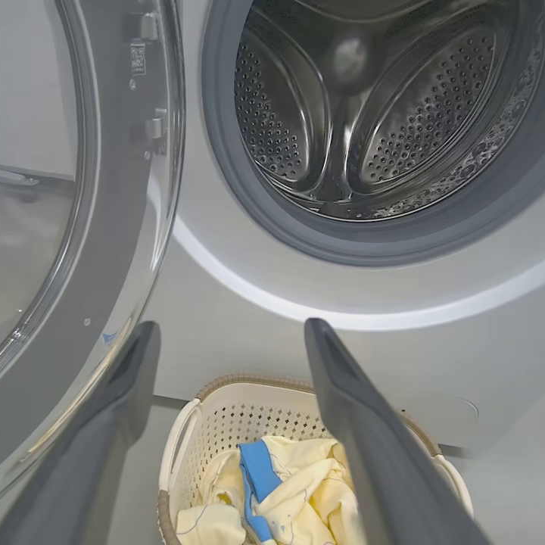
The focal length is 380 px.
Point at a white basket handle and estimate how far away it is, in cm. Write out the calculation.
Location: (179, 436)
Edge pixels: (159, 489), (194, 399)
Apparent size = √((194 - 159)² + (489 - 399)²) = 97 px
True size ≈ 9.3 cm
Distance = focal length × true size / apparent size = 380 × 9.3 / 97 = 36.4 cm
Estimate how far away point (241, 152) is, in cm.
33.1
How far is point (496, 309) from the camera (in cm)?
37.0
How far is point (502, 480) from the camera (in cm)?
50.4
